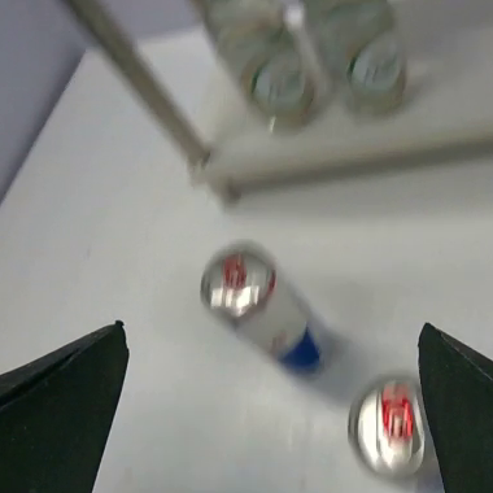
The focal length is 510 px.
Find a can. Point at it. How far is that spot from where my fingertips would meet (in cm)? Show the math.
Where the fingertips would meet: at (270, 340), depth ≈ 14.9 cm
Can: at (244, 292), depth ≈ 32.6 cm
Forward = object depth - fingertip depth = 32.6 - 14.9 = 17.7 cm
Right of the fingertips ≈ -2.3 cm
Down from the fingertips ≈ -0.9 cm
Distance = √(forward² + right² + down²) = √(17.7² + (-2.3)² + (-0.9)²) = 17.9 cm
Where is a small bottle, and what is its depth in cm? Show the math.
Position in the image: (350, 21)
Edges: (316, 47), (395, 29)
Size in pixels = √((395 - 316)² + (47 - 29)²) = 81 px
Physical size ≈ 6.0 cm
Distance = focal length × physical size / size in pixels = 510 × 6.0 / 81 = 37.8 cm
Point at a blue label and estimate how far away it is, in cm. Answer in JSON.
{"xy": [305, 357], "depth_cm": 39.2}
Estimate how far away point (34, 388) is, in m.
0.099
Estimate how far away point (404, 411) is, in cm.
25.2
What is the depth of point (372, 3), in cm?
36.0
